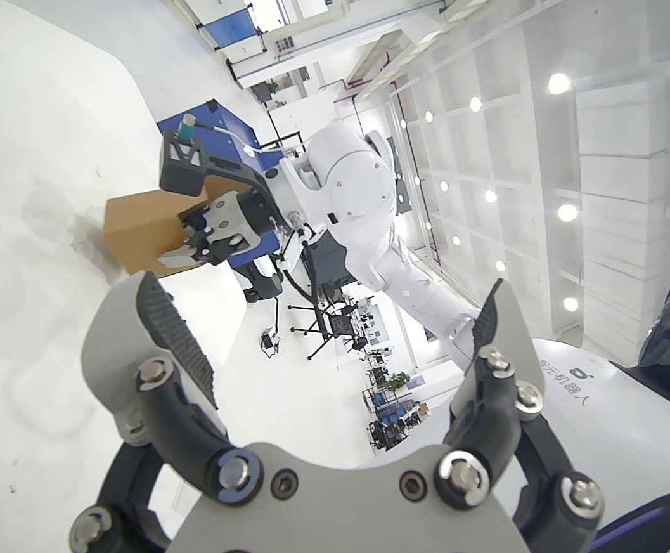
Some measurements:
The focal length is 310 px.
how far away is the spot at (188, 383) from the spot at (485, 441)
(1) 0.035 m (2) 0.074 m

2

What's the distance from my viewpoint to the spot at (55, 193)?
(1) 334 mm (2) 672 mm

1

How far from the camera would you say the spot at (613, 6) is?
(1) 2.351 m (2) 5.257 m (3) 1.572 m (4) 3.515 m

1

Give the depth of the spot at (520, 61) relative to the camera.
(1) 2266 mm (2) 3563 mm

2

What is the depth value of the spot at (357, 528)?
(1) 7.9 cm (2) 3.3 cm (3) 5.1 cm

3

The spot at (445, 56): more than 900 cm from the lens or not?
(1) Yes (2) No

2

